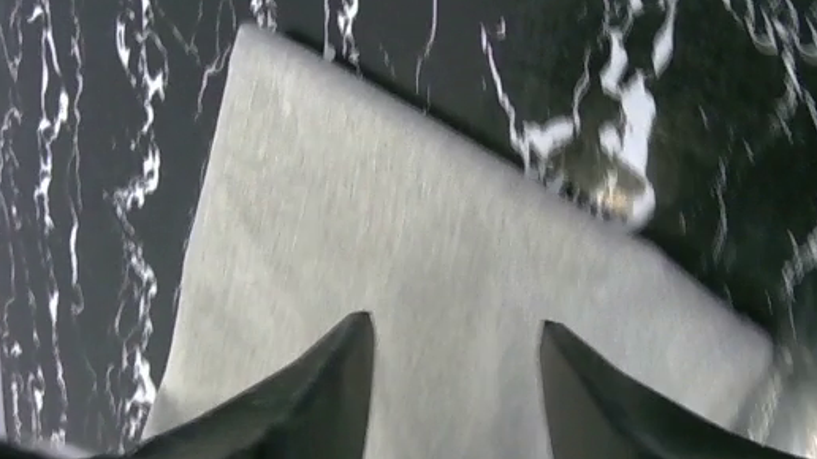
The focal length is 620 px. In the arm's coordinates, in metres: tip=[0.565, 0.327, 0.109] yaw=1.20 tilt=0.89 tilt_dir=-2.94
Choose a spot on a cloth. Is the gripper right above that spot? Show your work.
Cloth: pixel (421, 342)
Where the gripper would land: (591, 273)
Offset right in the picture ≈ -0.077 m
Offset up in the picture ≈ -0.039 m
Picture right, in the arm's axes = (cos(yaw), sin(yaw)) = (cos(1.20), sin(1.20)) = (0.362, 0.932)
Picture up, in the arm's axes = (-sin(yaw), cos(yaw)) = (-0.932, 0.362)
Move = offset right × picture right + offset up × picture up = -0.077 × (0.362, 0.932) + (-0.039) × (-0.932, 0.362) = (0.008, -0.086) m
Target = tip + move = (0.565, 0.327) + (0.008, -0.086) = (0.573, 0.241) m
Distance to move = √(0.008² + (-0.086)²) = 0.086 m
Lined up (within 0.02 m)? 0.086 ≥ 0.02, so no
